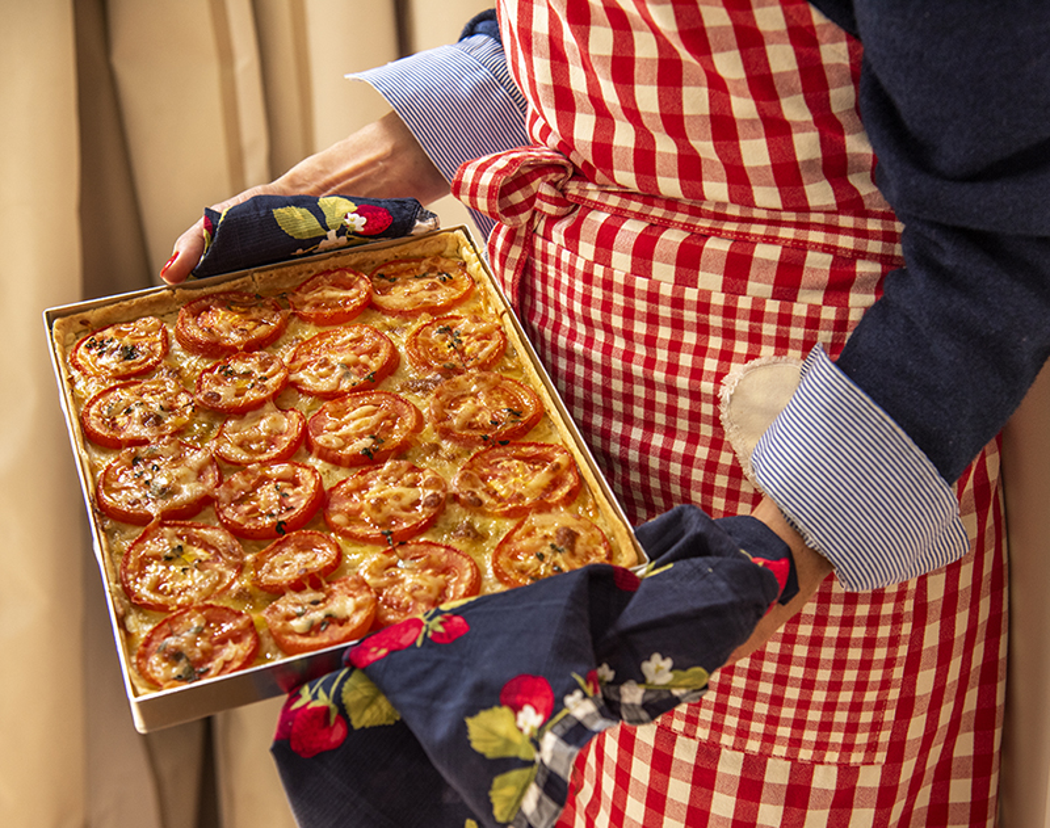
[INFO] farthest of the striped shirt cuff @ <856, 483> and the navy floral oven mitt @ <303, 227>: The navy floral oven mitt
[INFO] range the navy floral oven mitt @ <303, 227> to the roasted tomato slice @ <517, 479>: 24.5 cm
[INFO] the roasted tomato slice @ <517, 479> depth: 76.5 cm
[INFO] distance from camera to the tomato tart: 80.1 cm
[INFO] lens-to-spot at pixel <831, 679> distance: 83.0 cm
